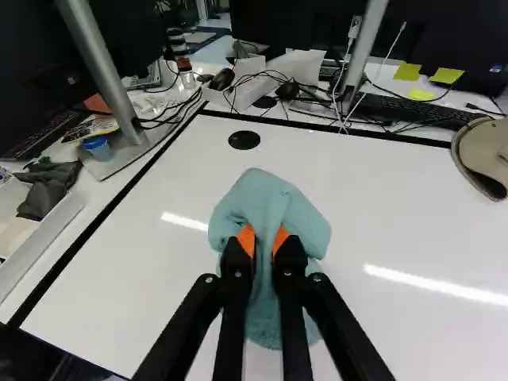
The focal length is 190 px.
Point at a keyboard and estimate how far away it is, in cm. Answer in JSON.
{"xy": [379, 107], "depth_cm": 56.0}
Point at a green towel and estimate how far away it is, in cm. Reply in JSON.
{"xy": [262, 200], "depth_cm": 15.3}
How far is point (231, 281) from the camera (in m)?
0.120
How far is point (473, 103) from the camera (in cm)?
65.7
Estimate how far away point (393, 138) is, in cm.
53.7
